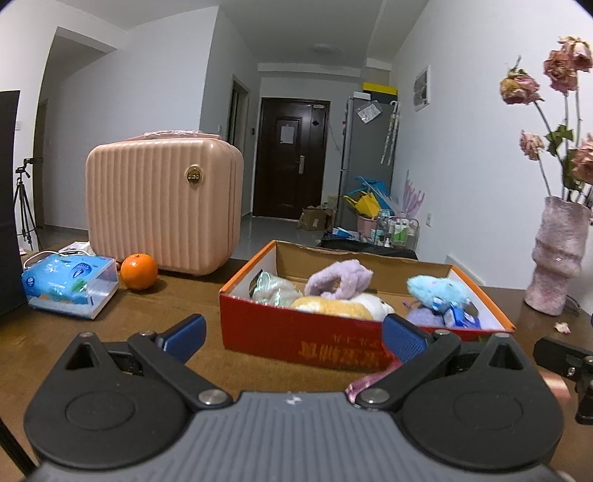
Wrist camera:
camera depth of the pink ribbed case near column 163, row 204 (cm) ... 41.9
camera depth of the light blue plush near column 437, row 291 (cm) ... 31.6
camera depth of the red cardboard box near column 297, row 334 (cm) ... 26.7
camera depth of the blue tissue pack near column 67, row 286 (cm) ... 27.3
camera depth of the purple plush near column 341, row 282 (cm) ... 34.8
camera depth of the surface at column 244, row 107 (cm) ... 372.2
